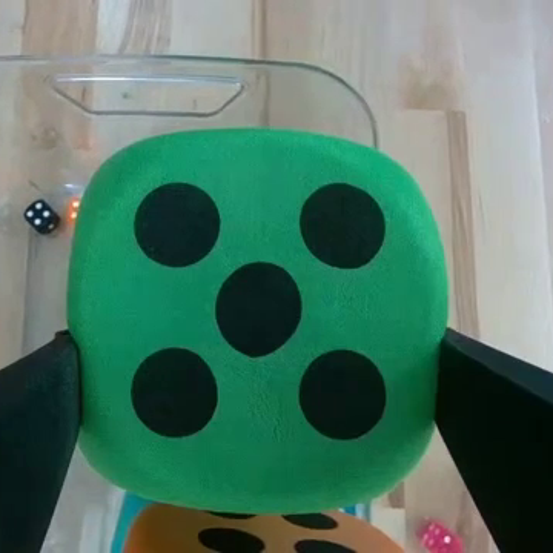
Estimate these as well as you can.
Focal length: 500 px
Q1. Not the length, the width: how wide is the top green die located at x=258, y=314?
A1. roughly 7.5 centimeters

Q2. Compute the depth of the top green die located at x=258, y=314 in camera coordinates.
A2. It's about 9.8 centimeters away.

